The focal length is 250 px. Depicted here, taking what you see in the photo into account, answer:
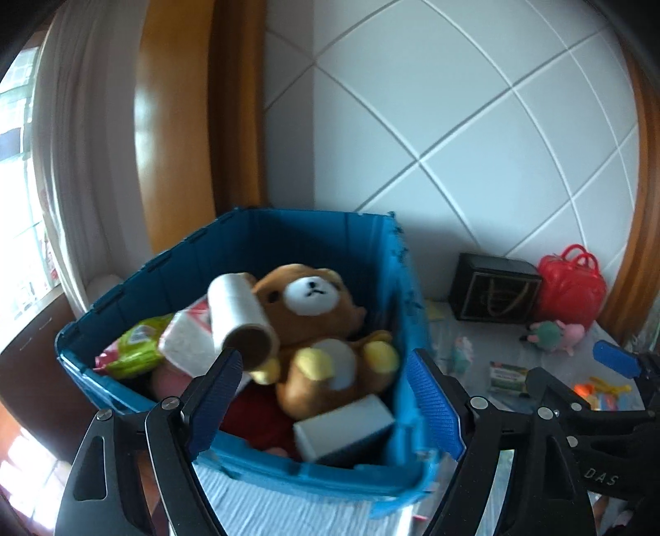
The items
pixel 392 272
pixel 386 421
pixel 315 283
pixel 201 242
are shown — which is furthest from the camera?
pixel 201 242

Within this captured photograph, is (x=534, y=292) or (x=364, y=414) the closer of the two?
(x=364, y=414)

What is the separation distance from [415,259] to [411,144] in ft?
1.144

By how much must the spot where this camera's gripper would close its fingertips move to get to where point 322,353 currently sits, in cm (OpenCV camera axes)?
(-0.2, 2.0, 5.8)

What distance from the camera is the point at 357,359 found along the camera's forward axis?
210mm

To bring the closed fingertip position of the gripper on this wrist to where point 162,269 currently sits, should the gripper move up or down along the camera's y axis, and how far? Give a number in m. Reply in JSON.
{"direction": "up", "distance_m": 0.054}

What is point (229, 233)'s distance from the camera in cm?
56.1

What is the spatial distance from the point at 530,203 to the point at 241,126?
88.7 cm

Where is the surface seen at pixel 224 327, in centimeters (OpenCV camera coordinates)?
(-7.4, 3.3, 17.3)

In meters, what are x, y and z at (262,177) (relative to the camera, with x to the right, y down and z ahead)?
(-0.173, -0.285, 0.645)

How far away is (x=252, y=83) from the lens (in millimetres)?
481

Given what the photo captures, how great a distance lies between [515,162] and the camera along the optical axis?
0.545 metres

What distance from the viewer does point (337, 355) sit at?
200mm

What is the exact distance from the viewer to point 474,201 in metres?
0.637

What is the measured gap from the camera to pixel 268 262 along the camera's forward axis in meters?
0.697

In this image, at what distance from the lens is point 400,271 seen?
313mm

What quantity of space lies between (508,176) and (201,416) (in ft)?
2.811

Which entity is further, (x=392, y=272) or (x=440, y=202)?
(x=440, y=202)

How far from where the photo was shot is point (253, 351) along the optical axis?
0.181 meters

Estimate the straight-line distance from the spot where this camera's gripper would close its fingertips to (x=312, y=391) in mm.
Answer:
69

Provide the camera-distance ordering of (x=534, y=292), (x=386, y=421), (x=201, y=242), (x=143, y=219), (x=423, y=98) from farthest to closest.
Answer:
1. (x=143, y=219)
2. (x=534, y=292)
3. (x=423, y=98)
4. (x=201, y=242)
5. (x=386, y=421)

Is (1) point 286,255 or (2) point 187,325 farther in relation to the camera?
(1) point 286,255

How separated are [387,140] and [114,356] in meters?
0.735

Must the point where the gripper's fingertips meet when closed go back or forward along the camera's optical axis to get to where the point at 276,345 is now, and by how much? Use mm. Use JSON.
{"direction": "forward", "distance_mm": 52}

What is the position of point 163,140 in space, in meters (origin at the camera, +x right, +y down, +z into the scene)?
(-0.463, -0.402, 0.535)

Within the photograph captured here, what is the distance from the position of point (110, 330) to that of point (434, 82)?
2.906 feet

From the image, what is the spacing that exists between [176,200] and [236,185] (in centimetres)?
19.1
